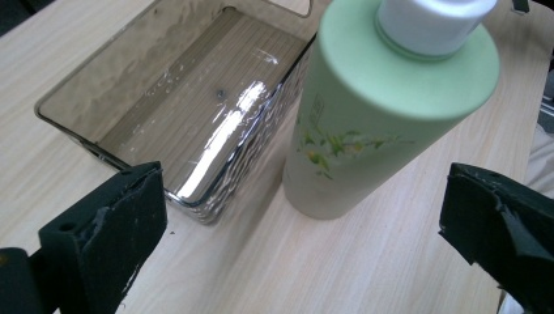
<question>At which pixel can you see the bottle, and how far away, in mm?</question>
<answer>(378, 111), 111 mm</answer>
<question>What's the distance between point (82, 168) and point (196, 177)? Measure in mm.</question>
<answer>112 mm.</answer>
